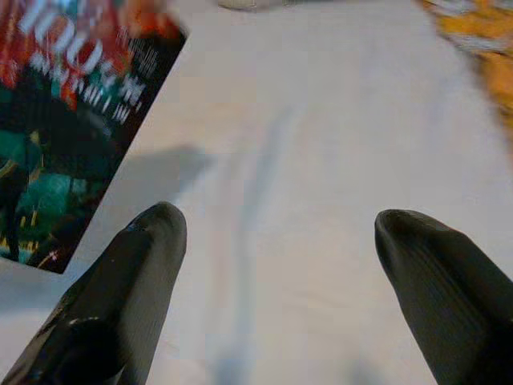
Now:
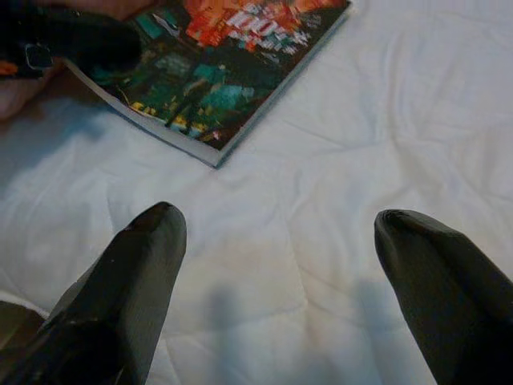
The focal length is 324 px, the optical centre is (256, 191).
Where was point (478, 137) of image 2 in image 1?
hidden
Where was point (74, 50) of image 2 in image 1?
out of view
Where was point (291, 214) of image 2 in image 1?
out of view
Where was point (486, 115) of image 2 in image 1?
hidden
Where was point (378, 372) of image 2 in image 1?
out of view
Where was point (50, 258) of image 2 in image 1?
out of view
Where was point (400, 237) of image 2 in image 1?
on the gripper
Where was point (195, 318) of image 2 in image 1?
out of view
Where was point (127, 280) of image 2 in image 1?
on the gripper
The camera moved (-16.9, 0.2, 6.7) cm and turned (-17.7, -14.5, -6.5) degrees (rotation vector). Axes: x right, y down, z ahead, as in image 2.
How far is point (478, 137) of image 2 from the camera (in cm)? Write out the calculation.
Match in image 1: hidden, so can't triangulate
Estimated depth ≈ 20.0 cm
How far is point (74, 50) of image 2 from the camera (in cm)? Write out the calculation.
Match in image 1: out of view, so can't triangulate
Estimated depth ≈ 20.9 cm
